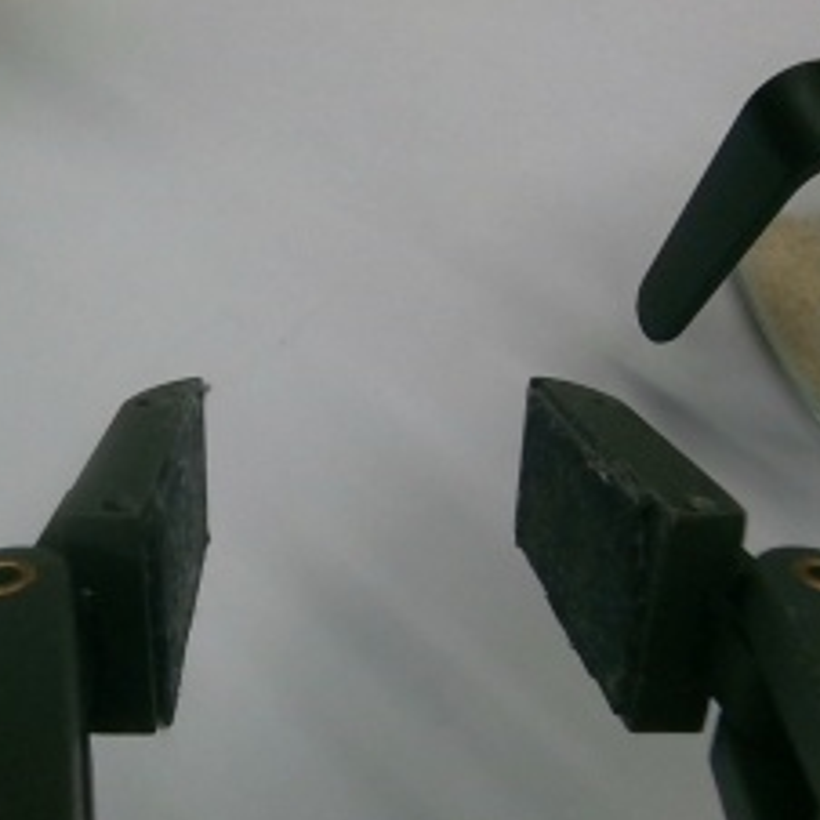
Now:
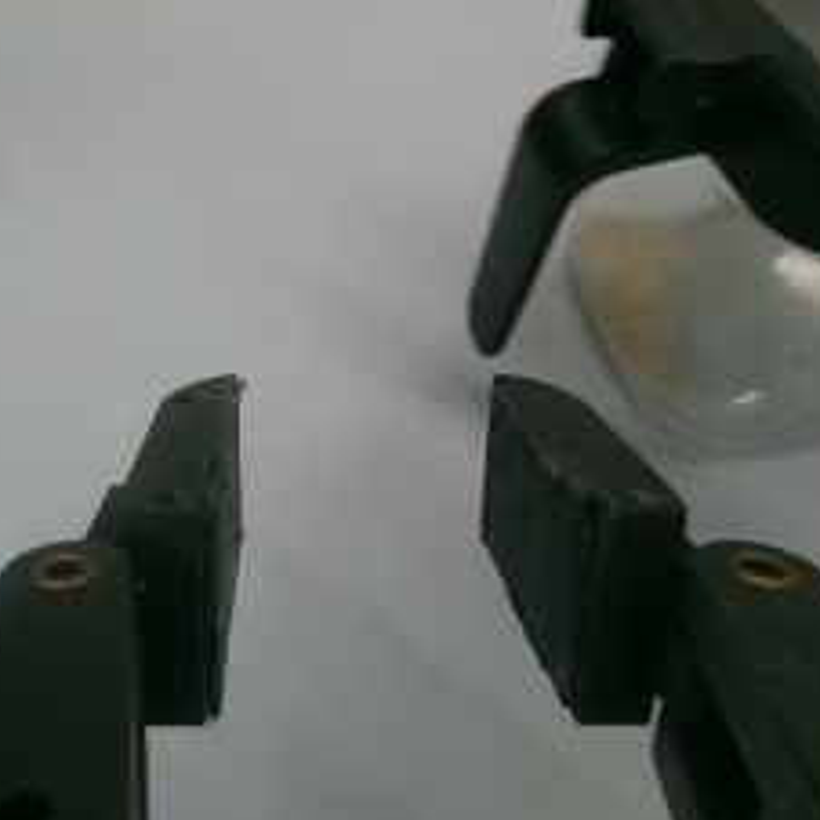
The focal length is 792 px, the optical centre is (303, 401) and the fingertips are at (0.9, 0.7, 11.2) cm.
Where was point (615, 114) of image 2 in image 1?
out of view
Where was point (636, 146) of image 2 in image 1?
out of view
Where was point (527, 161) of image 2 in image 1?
[750, 141]
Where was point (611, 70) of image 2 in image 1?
out of view
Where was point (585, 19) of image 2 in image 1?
out of view
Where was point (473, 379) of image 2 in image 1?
[630, 366]
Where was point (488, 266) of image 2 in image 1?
[672, 251]
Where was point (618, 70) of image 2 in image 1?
out of view
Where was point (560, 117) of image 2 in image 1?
[794, 98]
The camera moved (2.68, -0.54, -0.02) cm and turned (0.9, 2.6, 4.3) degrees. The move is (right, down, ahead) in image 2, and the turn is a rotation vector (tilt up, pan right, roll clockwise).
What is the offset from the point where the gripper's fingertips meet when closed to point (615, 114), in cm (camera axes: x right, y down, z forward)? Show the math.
In image 1: out of view, so can't triangulate
Depth by eye ≈ 12.4 cm
Right of the camera = (x - centre x) × depth / focal length = (615 - 303) × 12.4 / 792 = 4.9 cm
Down from the camera = (y - centre y) × depth / focal length = (114 - 401) × 12.4 / 792 = -4.5 cm
From the fingertips = (right, down, depth) - fingertips = (4.9, -4.5, 12.4) - (0.9, 0.7, 11.2) = (4.0, -5.2, 1.2) cm
Would the fingertips close on that exact spot? no
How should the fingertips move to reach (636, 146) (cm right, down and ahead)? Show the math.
In image 1: out of view, so can't triangulate
Depth by eye ≈ 12.3 cm
Right of the camera = (x - centre x) × depth / focal length = (636 - 303) × 12.3 / 792 = 5.2 cm
Down from the camera = (y - centre y) × depth / focal length = (146 - 401) × 12.3 / 792 = -4.0 cm
From the fingertips = (right, down, depth) - fingertips = (5.2, -4.0, 12.3) - (0.9, 0.7, 11.2) = (4.3, -4.7, 1.1) cm
Would the fingertips close on that exact spot? no
